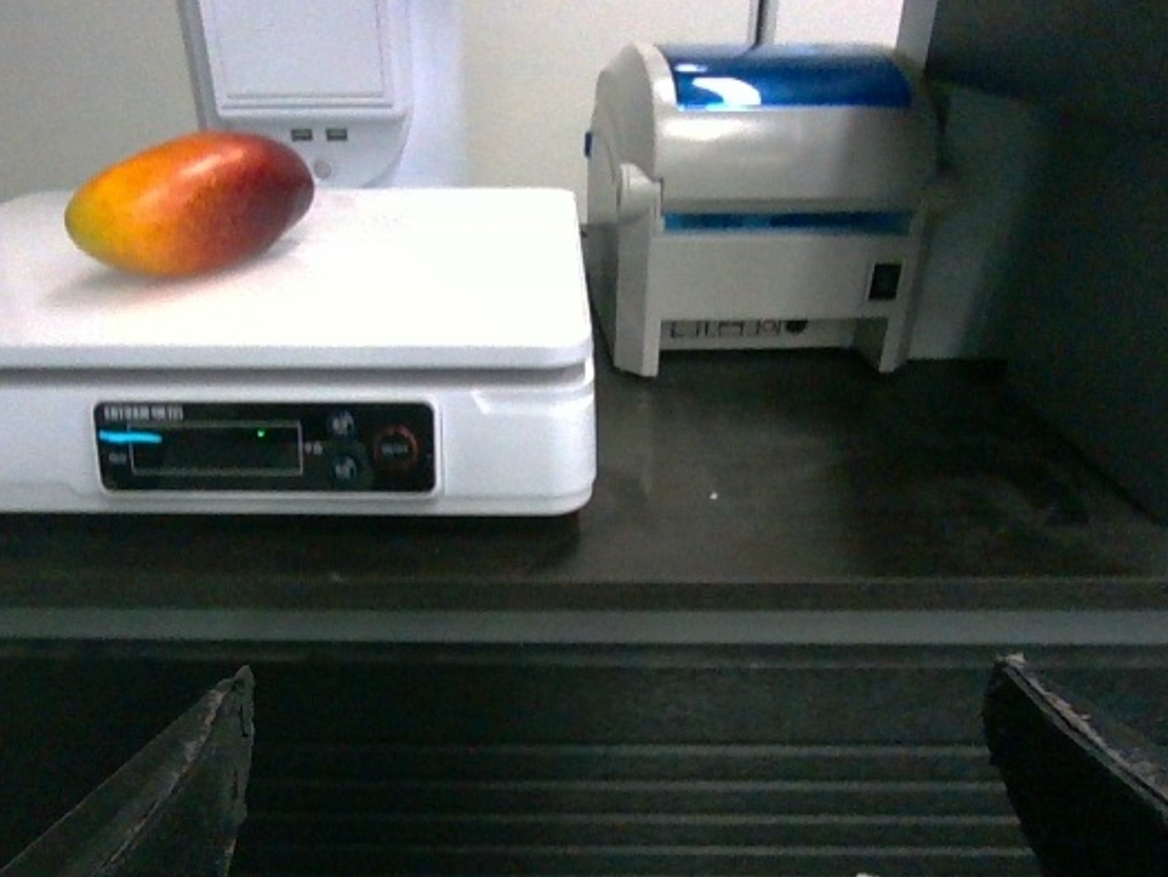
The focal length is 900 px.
how long is the mango actually, not in the image
[inches] No need to be exact. 4 inches
I'm curious how wide the mango is. [inches] No need to be exact. 2 inches
What's the depth of the mango in this frame (inches)? No need to be exact. 15 inches
